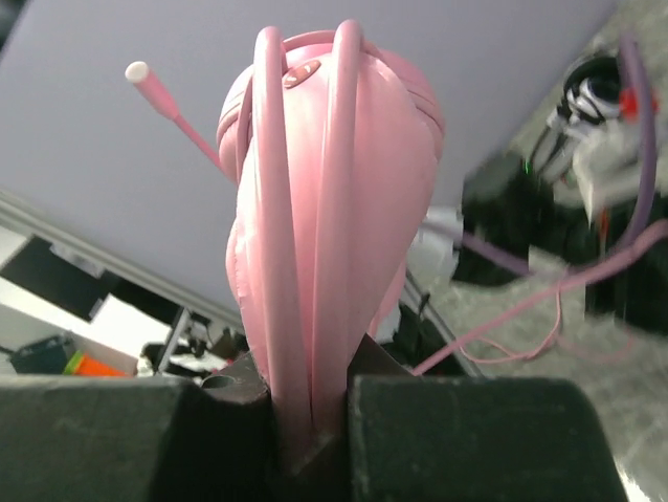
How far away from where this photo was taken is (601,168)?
0.291 meters

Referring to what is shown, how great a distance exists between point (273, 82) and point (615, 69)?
29.60 inches

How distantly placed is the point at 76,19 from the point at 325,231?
33.75 inches

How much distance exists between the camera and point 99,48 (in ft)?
2.372

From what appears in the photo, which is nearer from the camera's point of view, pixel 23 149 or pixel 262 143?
pixel 262 143

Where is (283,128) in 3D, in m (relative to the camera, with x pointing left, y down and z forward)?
(0.010, -0.024, 0.082)

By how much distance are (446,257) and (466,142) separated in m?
0.549

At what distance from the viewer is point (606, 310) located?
326 mm

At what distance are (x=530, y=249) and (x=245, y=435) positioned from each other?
41.9cm

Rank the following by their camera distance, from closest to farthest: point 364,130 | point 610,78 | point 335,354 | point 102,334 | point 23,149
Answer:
point 335,354, point 364,130, point 610,78, point 23,149, point 102,334

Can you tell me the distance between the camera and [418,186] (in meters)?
0.102

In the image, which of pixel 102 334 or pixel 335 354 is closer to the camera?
pixel 335 354

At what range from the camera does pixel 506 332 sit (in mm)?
637

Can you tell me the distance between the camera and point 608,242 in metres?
0.302

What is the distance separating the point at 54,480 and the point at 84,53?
887 mm

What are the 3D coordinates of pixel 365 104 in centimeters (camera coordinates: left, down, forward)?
(-0.8, -3.5, 9.7)

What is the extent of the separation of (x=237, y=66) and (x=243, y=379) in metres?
0.804

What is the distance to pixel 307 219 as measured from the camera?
0.081m

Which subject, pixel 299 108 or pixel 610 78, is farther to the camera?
pixel 610 78

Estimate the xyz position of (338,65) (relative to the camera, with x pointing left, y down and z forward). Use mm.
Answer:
(-1, -42, 93)

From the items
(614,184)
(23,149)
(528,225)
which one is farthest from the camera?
(23,149)

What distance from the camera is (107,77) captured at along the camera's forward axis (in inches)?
29.16

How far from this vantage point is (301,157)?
0.086 meters
